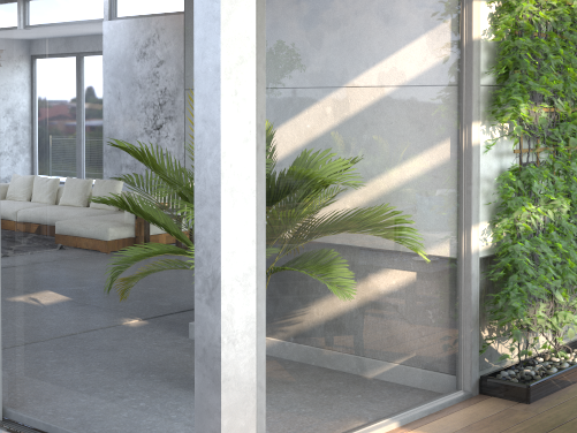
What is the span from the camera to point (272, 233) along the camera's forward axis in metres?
4.35

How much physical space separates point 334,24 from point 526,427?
7.17ft

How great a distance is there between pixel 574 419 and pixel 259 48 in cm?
255

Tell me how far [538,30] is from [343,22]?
5.04ft

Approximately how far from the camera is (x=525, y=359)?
578 centimetres

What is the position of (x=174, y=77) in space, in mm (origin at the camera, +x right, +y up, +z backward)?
(-482, 586, -4273)

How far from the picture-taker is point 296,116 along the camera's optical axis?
442 cm

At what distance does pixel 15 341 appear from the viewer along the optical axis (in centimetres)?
517

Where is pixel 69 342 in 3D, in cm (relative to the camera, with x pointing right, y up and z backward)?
(-104, -60, -487)

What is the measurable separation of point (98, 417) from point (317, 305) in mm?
1147

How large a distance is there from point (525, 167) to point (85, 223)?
242cm

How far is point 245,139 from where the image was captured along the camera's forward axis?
13.5 feet

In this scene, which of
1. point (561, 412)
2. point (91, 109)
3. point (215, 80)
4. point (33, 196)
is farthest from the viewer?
point (561, 412)

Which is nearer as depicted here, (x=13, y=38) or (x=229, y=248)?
(x=229, y=248)

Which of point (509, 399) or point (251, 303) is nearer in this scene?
point (251, 303)

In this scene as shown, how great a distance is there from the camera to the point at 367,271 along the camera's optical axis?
16.1 feet

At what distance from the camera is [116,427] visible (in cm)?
469

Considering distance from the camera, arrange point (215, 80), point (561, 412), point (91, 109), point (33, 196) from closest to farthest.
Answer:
1. point (215, 80)
2. point (91, 109)
3. point (33, 196)
4. point (561, 412)

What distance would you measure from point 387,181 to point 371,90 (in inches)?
18.1

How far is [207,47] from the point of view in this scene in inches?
157

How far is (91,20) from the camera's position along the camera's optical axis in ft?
15.1

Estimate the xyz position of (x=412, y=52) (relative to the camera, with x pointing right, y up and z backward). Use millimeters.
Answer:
(620, 819, -5073)

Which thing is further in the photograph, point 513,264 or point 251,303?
point 513,264
